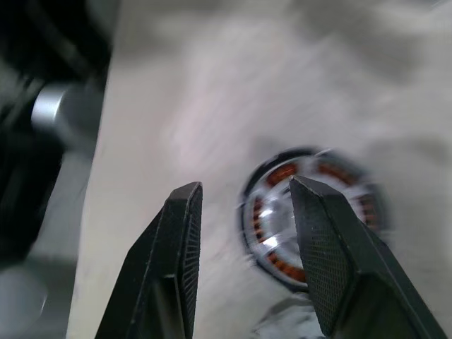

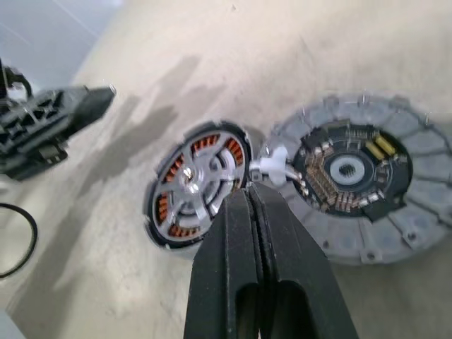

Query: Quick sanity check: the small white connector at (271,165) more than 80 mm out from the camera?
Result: yes
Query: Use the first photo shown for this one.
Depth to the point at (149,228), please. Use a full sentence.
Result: In camera coordinates, the point at (149,228) has a depth of 69 mm.
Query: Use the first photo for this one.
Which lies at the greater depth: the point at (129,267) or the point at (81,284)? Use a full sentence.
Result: Measured from the camera, the farther of the point at (129,267) and the point at (81,284) is the point at (81,284).
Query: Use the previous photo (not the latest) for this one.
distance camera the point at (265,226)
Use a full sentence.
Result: The camera is separated from the point at (265,226) by 174 mm.
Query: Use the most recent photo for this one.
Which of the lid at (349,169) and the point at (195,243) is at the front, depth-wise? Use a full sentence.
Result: From the camera's viewpoint, the closer of the lid at (349,169) and the point at (195,243) is the lid at (349,169).
